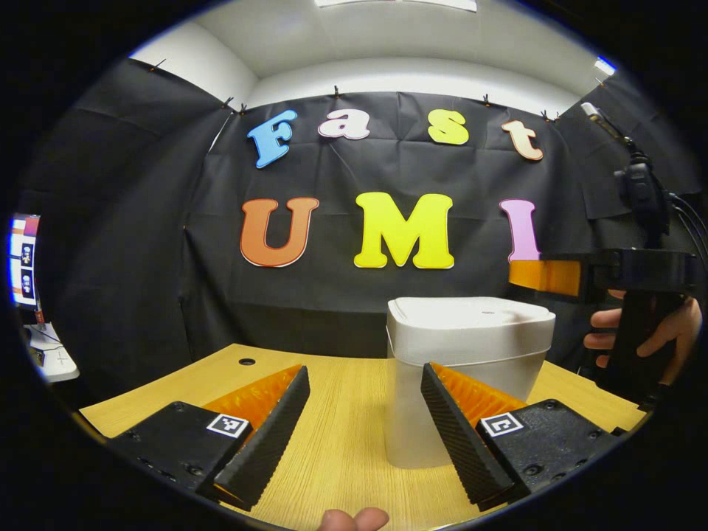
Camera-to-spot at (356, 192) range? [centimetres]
79.3cm.
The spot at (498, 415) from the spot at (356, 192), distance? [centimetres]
81.6cm.
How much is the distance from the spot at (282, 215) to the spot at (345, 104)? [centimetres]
66.9cm.
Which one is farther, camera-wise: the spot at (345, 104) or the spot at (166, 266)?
The spot at (345, 104).
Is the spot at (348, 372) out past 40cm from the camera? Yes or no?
Yes.
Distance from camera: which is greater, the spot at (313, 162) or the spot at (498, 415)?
The spot at (313, 162).
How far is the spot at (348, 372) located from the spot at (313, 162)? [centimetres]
82.8cm.
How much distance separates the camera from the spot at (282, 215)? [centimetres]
80.2cm.
